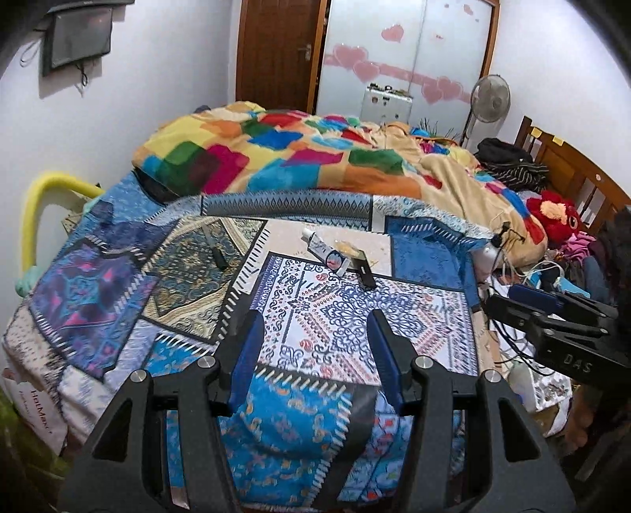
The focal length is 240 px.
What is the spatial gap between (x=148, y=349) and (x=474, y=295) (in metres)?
0.51

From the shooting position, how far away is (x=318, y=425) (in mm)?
204

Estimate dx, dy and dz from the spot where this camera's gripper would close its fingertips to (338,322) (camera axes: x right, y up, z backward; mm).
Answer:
(29, -51, -166)

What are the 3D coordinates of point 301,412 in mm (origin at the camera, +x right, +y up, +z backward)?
(-15, -165, -213)

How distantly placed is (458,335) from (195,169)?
26.30 inches

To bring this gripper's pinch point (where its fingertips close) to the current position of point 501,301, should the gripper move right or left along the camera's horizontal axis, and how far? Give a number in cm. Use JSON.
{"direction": "right", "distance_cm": 14.4}

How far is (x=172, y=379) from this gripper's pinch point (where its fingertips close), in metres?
0.08

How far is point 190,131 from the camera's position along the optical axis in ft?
1.89

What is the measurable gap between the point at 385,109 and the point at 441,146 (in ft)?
2.17

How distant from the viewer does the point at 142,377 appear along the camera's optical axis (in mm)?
60

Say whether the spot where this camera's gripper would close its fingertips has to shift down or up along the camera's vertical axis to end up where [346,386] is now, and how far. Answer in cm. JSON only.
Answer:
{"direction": "down", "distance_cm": 11.1}

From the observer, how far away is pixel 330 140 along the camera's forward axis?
74.1 cm

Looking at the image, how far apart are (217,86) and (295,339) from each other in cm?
266.0

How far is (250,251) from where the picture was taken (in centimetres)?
36.1

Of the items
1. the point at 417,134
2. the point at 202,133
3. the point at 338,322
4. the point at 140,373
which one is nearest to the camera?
the point at 140,373

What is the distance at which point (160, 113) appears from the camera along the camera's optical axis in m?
1.21

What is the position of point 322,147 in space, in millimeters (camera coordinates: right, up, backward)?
(19, 310, -660)

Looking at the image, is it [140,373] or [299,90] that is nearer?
[140,373]

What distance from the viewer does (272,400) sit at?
218 millimetres

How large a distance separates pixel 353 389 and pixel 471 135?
219.1 centimetres

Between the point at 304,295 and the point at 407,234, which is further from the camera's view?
the point at 407,234

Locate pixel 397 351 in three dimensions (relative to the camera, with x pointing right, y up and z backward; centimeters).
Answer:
(3.1, -3.7, -8.4)

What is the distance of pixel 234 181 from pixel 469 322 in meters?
0.58

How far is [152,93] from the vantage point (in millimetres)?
1047

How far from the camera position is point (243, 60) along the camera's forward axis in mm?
1936

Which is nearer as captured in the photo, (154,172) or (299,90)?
(154,172)

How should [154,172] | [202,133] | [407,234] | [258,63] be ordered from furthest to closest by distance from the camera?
[258,63] > [202,133] > [154,172] > [407,234]
